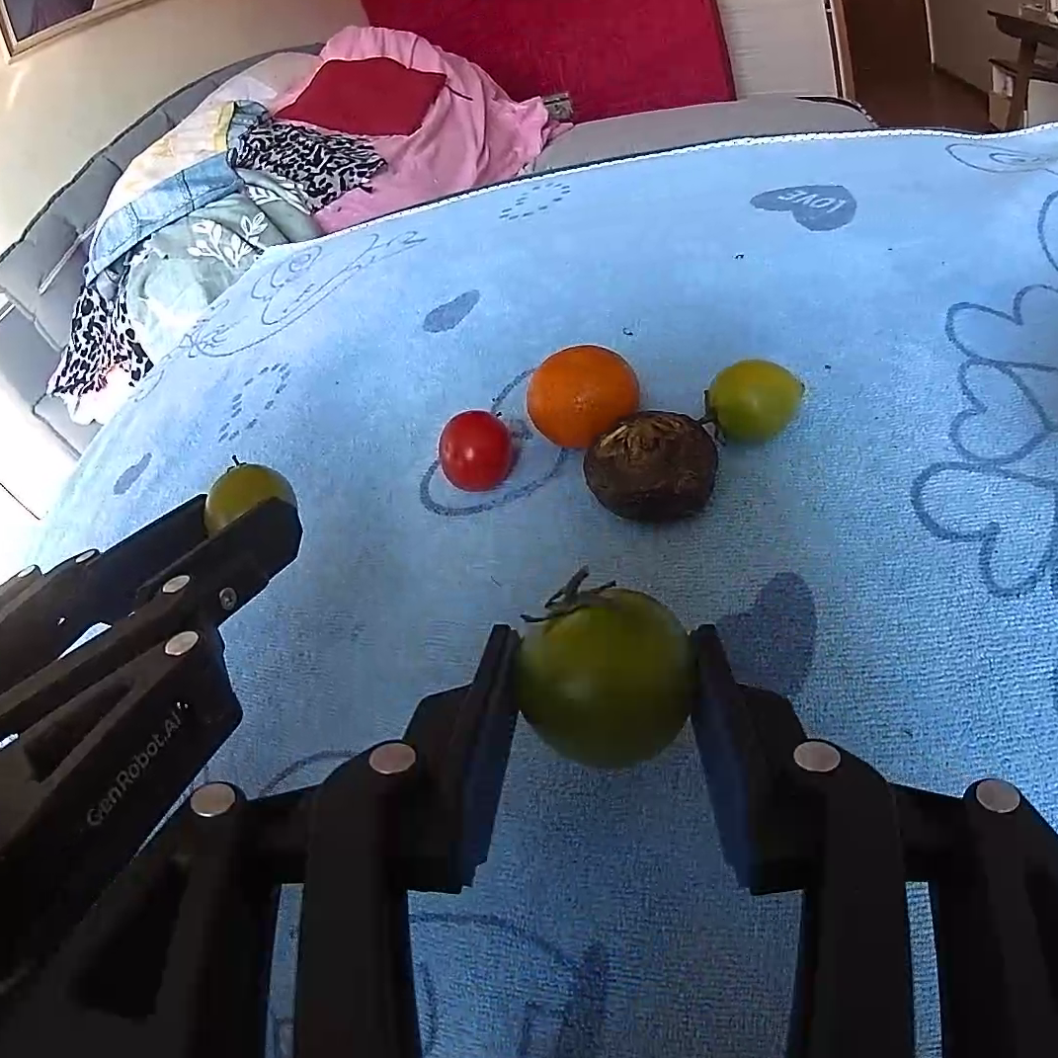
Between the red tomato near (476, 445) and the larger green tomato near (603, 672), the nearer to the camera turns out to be the larger green tomato.
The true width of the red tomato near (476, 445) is 2.7 cm.
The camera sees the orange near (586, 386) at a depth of 20.2 cm.
